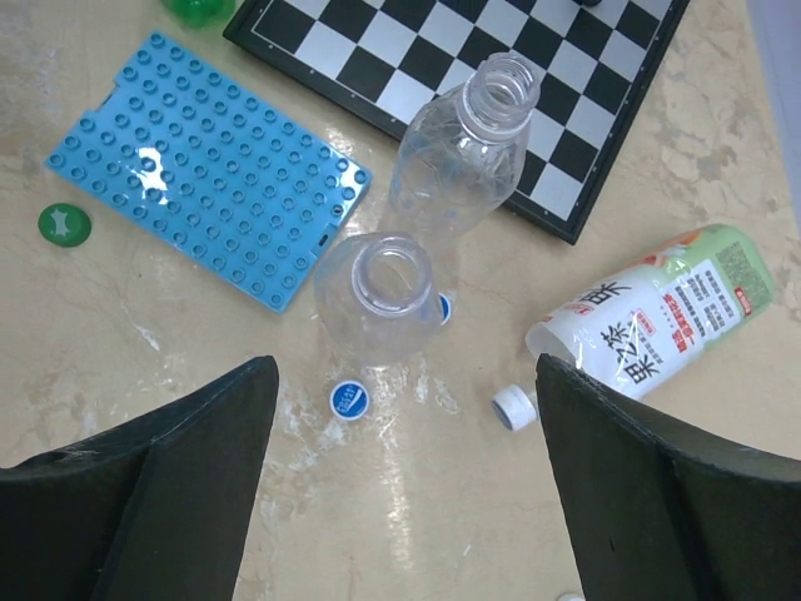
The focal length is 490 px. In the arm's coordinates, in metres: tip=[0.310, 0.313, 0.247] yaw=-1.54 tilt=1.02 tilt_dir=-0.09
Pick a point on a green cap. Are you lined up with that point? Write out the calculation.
Green cap: pixel (65, 224)
Spot straight below the gripper: (347, 371)
Error right in the image ≈ -0.197 m
Error up in the image ≈ 0.099 m
Image right, in the arm's axes = (cos(yaw), sin(yaw)) = (cos(-1.54), sin(-1.54)) = (0.031, -1.000)
Image up, in the arm's axes = (-sin(yaw), cos(yaw)) = (1.000, 0.031)
Move = error right × image right + error up × image up = -0.197 × (0.031, -1.000) + 0.099 × (1.000, 0.031) = (0.093, 0.200) m
New position = tip + move = (0.310, 0.313) + (0.093, 0.200) = (0.403, 0.513) m
Length of the move = √(0.093² + 0.200²) = 0.221 m
Lined up (within 0.02 m)? 0.221 ≥ 0.02, so no
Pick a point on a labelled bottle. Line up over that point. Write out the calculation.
Labelled bottle: pixel (632, 331)
Spot straight below the gripper: (347, 371)
Error right in the image ≈ 0.190 m
Error up in the image ≈ 0.027 m
Image right, in the arm's axes = (cos(yaw), sin(yaw)) = (cos(-1.54), sin(-1.54)) = (0.031, -1.000)
Image up, in the arm's axes = (-sin(yaw), cos(yaw)) = (1.000, 0.031)
Move = error right × image right + error up × image up = 0.190 × (0.031, -1.000) + 0.027 × (1.000, 0.031) = (0.033, -0.189) m
New position = tip + move = (0.310, 0.313) + (0.033, -0.189) = (0.343, 0.124) m
Length of the move = √(0.033² + (-0.189)²) = 0.192 m
Lined up already (within 0.02 m)? 0.192 ≥ 0.02, so no
